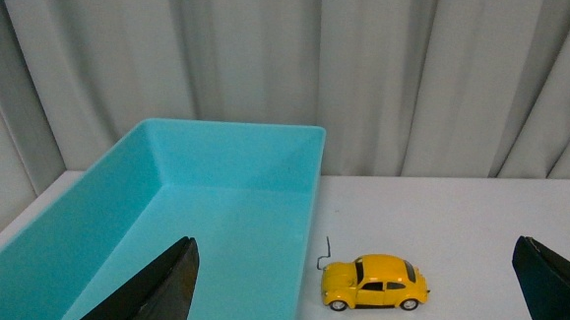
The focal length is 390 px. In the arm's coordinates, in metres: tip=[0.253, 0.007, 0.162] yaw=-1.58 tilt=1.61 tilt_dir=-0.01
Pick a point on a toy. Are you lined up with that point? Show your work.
Toy: at (374, 281)
Spot straight below the gripper: below the picture
Gap right in the picture ~ 0.052 m
Gap up in the picture ~ 0.194 m
Picture right, in the arm's axes = (cos(yaw), sin(yaw)) = (cos(-1.58), sin(-1.58)) = (-0.009, -1.000)
Picture up, in the arm's axes = (-sin(yaw), cos(yaw)) = (1.000, -0.009)
Move = gap right * picture right + gap up * picture up = 0.052 * (-0.009, -1.000) + 0.194 * (1.000, -0.009) = (0.194, -0.054) m
Target = tip + move = (0.253, 0.007) + (0.194, -0.054) = (0.447, -0.047) m
Length of the move = sqrt(0.194**2 + (-0.054)**2) = 0.201 m
Lined up (within 0.02 m)? 0.201 >= 0.02, so no
